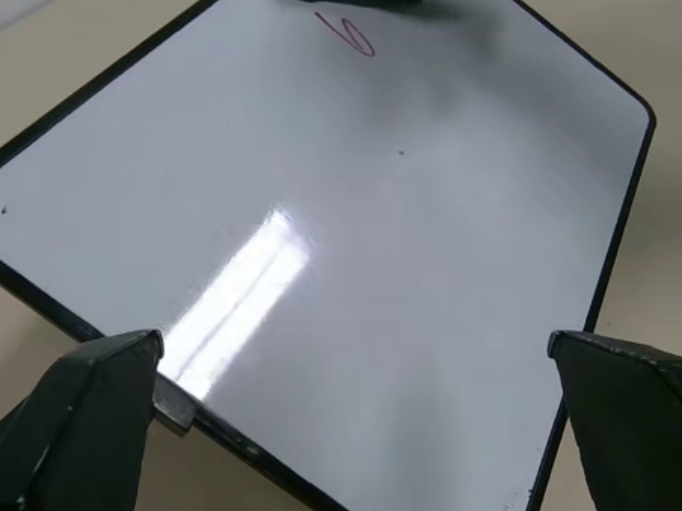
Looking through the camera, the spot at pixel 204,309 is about 0.17 m away.
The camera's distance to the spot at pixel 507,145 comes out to 0.27 m.
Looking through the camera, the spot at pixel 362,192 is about 0.22 m away.
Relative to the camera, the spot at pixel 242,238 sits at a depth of 0.19 m.
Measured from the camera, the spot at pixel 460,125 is 0.26 m away.
